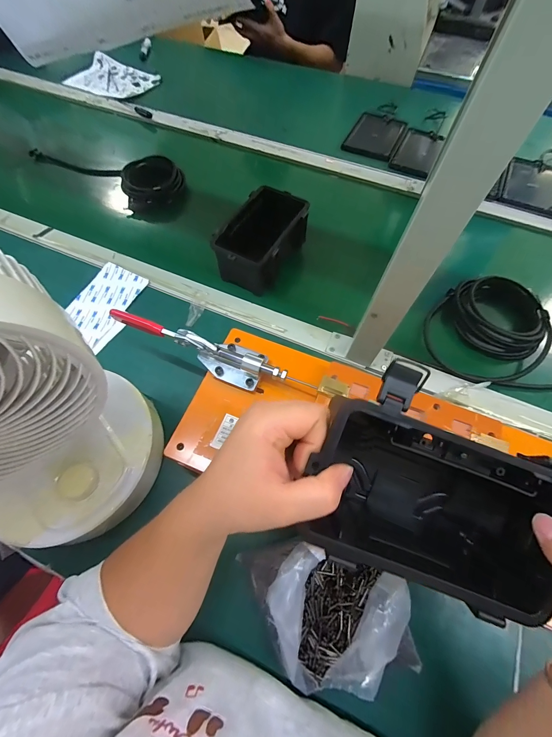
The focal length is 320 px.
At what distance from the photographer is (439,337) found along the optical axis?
0.571m

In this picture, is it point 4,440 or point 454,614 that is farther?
point 454,614

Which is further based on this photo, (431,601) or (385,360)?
(385,360)

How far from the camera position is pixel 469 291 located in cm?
53.1

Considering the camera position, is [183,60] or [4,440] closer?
[4,440]

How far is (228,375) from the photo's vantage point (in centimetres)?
38.2

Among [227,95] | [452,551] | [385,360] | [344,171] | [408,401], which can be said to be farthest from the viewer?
[227,95]

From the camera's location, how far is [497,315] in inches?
21.73

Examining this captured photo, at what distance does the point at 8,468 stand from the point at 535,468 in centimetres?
41.4

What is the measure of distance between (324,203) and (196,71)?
0.573 m

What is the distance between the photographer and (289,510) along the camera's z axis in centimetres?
18.7

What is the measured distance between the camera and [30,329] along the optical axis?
20.9 cm

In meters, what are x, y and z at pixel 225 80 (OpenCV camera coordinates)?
(-0.158, -0.906, 0.994)

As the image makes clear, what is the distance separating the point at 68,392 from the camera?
0.266m

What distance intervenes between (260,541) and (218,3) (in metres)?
0.497

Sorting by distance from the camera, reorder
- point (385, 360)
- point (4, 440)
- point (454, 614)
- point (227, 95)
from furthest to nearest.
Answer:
point (227, 95), point (385, 360), point (454, 614), point (4, 440)

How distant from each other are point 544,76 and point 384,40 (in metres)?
0.988

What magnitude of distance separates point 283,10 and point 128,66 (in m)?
0.560

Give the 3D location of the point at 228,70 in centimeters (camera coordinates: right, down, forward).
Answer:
(-14.9, -93.6, 99.1)

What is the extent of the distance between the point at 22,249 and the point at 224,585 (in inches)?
32.56

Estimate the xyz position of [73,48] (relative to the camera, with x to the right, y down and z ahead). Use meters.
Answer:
(-0.208, -0.329, 0.325)

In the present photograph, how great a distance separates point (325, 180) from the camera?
115.1cm

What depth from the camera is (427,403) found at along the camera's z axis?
0.351 m
